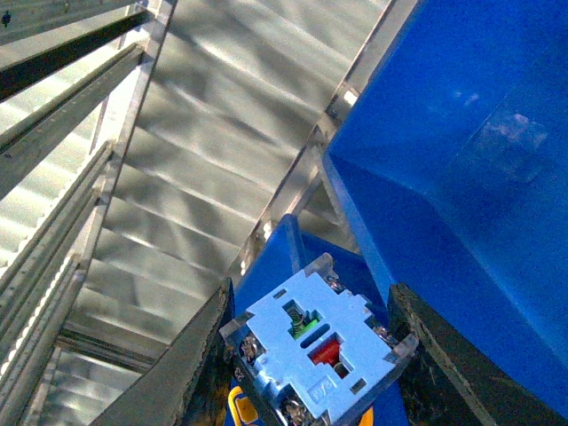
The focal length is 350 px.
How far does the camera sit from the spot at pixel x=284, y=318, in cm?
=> About 8.5 cm
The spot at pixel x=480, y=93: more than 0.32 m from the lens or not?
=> Yes
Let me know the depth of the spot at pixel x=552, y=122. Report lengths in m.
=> About 0.397 m
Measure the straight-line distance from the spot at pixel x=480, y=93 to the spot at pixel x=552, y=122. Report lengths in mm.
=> About 95 mm
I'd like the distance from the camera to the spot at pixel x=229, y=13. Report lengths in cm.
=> About 94.8 cm
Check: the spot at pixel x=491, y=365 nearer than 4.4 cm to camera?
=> No
